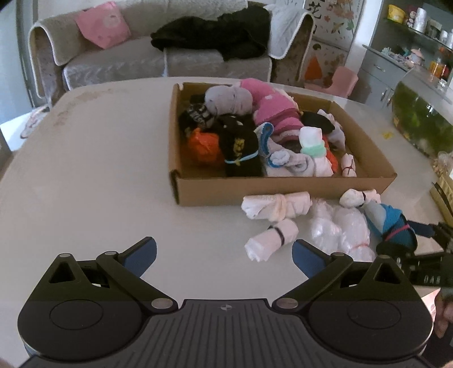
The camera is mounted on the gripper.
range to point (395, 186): 30.9 cm
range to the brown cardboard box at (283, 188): 21.9 cm
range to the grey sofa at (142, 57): 87.1 cm
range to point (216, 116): 27.1 cm
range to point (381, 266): 7.0 cm
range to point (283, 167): 23.6 cm
